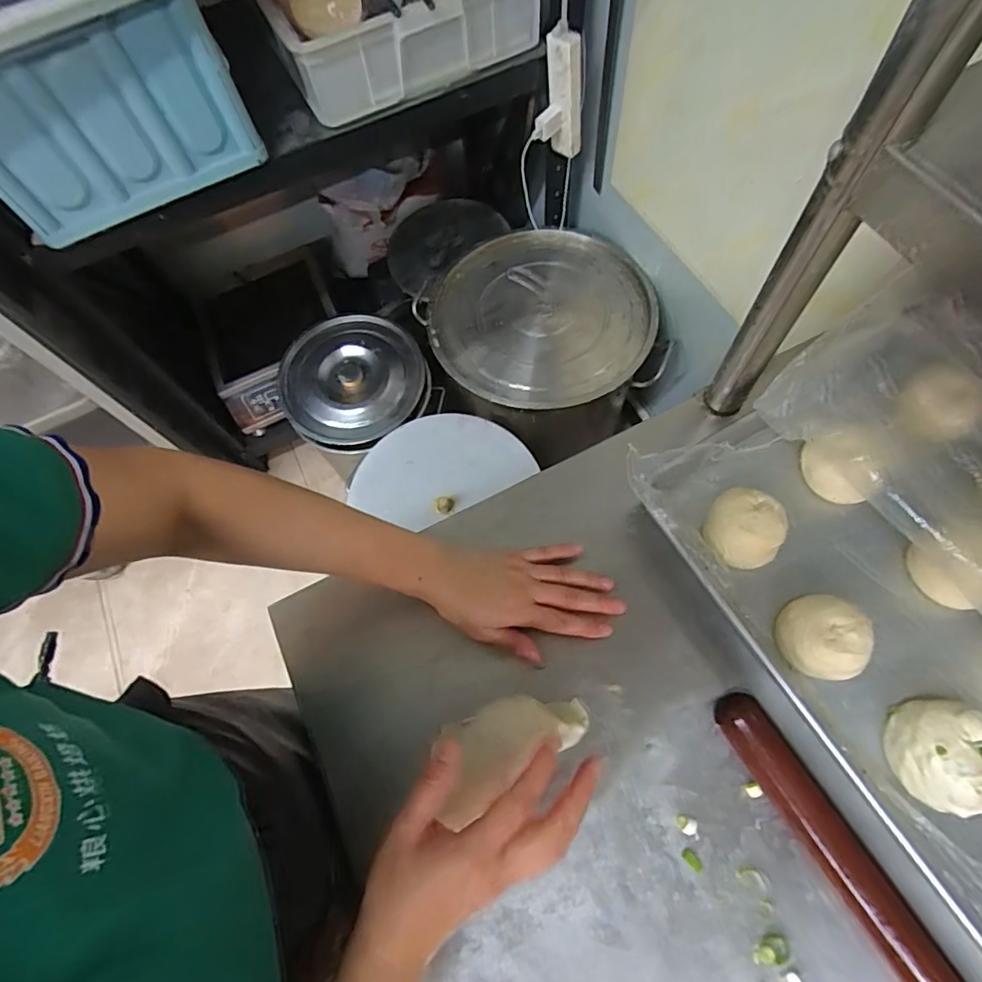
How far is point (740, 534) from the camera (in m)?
0.466
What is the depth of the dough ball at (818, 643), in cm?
45.7
